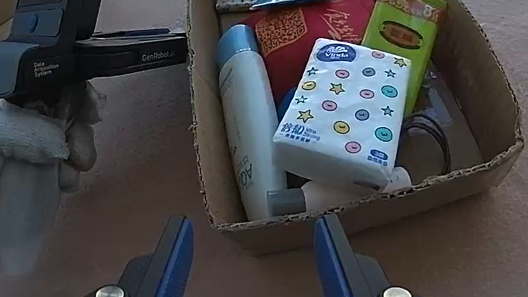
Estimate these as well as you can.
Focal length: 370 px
> Imagine a barrier running down the right edge of the frame. Which would be nearer to it sideways, the red pouch or the green packet at pixel (x=404, y=24)?
the green packet
> Consider two claims. First: the red pouch is farther from the lens than the tissue pack. Second: the tissue pack is farther from the lens than the red pouch. Which one is wrong, the second claim or the first claim?
the second claim
> Suppose the red pouch and the tissue pack were aligned directly in front of the lens, one behind the other. Which would hide the other, the tissue pack or the red pouch?
the tissue pack
> Someone meant to say 'the left one' of the green packet at pixel (x=404, y=24) and the red pouch, as the camera sees them, but said 'the right one' by mistake. Which did they intend, the green packet at pixel (x=404, y=24) or the red pouch?
the red pouch
